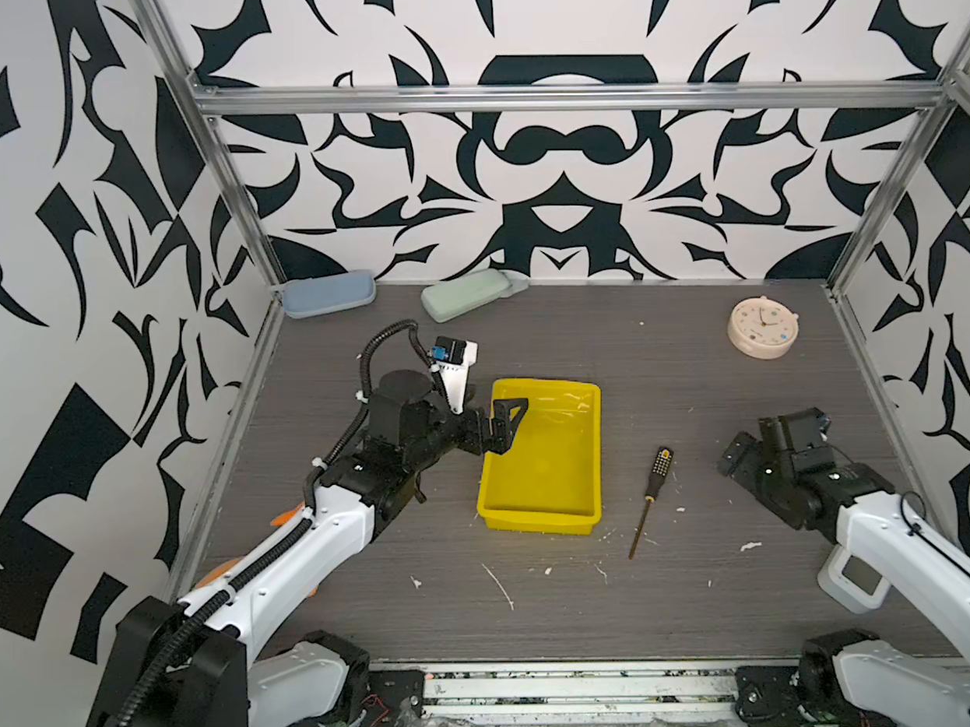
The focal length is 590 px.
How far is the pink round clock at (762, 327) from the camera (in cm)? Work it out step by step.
True size ≈ 12.9 cm
Endpoints: (730, 311), (794, 343)
Size in the image = sqrt((794 - 730)^2 + (343 - 311)^2) = 72 px
Distance = focal length * true size / size in the image = 590 * 12.9 / 72 = 105.7 cm
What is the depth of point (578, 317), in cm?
118.2
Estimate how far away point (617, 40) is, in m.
0.901
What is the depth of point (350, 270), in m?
1.254
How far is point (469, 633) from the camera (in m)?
0.811
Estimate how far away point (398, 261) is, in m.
1.244
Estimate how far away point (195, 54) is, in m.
0.908
